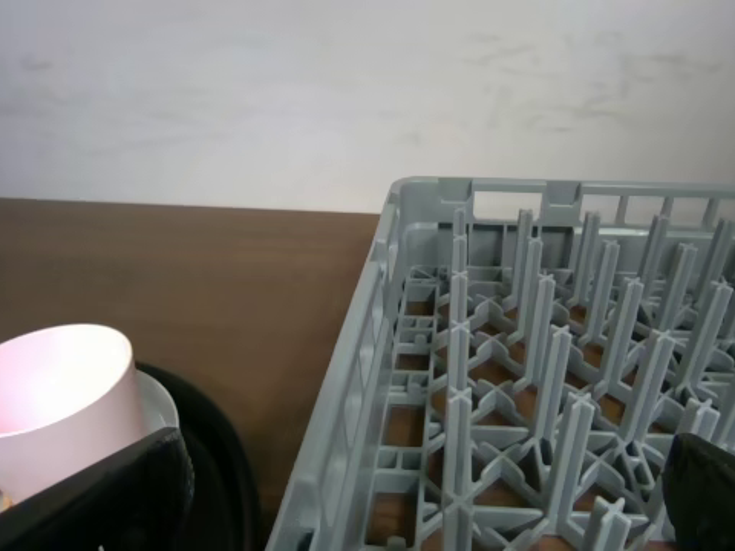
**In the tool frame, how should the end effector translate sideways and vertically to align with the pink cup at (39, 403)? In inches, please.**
Left: 8.0 inches, down: 3.9 inches.

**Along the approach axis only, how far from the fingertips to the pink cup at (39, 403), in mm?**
133 millimeters.

